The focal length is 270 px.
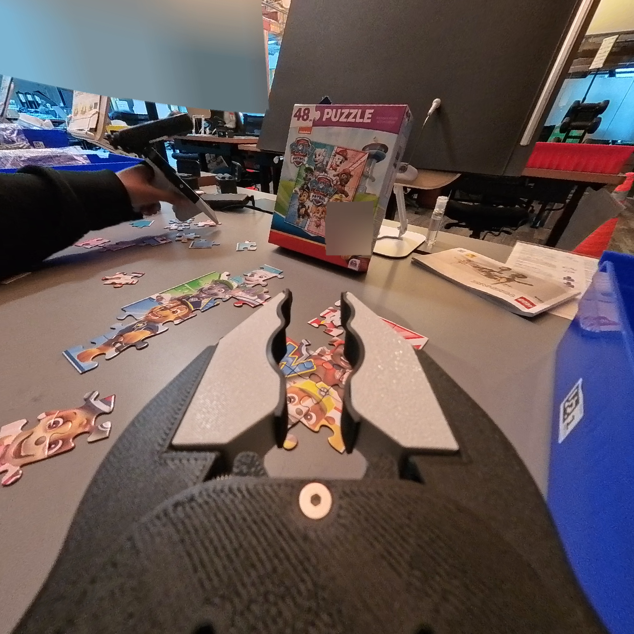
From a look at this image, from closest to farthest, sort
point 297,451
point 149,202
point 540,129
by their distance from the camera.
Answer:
1. point 297,451
2. point 540,129
3. point 149,202

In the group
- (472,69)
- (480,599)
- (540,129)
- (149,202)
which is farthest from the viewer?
(149,202)

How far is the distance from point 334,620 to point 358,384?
4.8cm

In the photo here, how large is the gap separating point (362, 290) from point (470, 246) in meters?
0.314

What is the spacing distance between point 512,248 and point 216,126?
3049 millimetres

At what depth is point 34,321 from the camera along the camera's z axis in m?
0.284

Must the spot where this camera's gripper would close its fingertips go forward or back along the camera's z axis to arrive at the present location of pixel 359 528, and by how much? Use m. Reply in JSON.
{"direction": "back", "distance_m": 0.106}

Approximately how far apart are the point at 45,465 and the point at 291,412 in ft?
0.519

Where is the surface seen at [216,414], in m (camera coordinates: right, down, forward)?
(-0.026, 0.026, 0.070)

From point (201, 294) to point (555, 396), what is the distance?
15.07 inches

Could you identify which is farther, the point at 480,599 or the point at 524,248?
the point at 524,248

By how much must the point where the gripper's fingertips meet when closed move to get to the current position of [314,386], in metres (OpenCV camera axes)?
(-0.002, 0.074, 0.076)

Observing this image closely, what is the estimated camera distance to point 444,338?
29.2 centimetres

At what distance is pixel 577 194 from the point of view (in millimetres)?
1367

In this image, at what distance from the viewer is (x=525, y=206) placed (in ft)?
6.471

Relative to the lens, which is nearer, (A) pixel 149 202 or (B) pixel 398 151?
(B) pixel 398 151

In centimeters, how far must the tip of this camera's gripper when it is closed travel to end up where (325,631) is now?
13.0

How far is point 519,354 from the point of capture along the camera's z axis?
0.275 m

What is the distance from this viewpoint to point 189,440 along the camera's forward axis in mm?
64

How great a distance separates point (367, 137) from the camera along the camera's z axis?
356 mm

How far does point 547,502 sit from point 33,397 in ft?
1.208

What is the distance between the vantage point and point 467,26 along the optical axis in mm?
337

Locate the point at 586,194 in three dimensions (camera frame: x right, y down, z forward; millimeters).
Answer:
(1613, -730, 1591)

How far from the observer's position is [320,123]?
0.390 metres

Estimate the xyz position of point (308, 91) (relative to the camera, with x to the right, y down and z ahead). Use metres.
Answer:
(-0.015, -0.397, 0.468)

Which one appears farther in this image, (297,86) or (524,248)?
(524,248)

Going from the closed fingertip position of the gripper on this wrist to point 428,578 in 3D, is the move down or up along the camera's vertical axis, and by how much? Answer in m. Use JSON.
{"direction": "down", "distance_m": 0.055}
